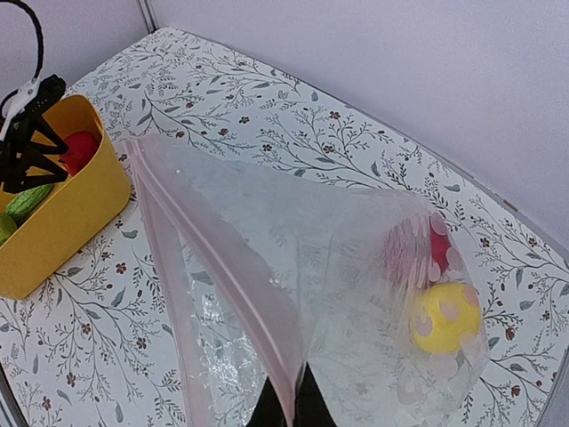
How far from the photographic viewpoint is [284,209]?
0.377 metres

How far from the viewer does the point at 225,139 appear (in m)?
0.453

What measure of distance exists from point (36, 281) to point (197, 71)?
48.4 centimetres

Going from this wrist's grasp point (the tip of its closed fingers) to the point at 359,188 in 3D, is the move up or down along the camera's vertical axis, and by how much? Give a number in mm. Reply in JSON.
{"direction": "up", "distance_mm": 83}

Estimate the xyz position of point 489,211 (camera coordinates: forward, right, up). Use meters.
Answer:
(0.370, 0.294, 0.000)

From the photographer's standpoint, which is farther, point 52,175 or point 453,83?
point 453,83

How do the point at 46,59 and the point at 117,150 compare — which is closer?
the point at 117,150

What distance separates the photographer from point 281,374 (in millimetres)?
78

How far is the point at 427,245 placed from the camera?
0.328 m

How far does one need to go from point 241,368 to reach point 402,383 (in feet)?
0.567

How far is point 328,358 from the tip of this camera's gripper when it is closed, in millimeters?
225

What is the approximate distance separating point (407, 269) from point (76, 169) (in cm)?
48.4

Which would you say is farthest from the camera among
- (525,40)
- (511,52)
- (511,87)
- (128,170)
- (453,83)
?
(128,170)

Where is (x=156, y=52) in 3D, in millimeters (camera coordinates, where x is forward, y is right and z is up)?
(623, -316, 388)

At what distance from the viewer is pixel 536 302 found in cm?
29.7

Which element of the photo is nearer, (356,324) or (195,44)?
(356,324)

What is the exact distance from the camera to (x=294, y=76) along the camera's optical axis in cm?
54.3

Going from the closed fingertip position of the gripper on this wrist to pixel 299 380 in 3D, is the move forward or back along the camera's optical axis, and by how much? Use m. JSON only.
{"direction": "back", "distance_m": 0.018}

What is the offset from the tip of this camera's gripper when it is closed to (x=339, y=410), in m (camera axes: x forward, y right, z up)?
(0.170, 0.054, -0.153)

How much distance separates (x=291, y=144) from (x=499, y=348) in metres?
0.399

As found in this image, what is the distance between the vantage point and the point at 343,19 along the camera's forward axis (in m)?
0.383

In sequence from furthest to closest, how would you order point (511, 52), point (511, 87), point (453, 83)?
point (453, 83)
point (511, 87)
point (511, 52)

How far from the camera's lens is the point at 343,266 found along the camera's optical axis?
0.333 metres

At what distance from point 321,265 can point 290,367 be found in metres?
0.257

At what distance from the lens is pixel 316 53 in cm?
47.0

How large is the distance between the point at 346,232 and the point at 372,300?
8.5 centimetres

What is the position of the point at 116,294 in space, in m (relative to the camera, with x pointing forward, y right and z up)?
(0.336, -0.215, -0.106)
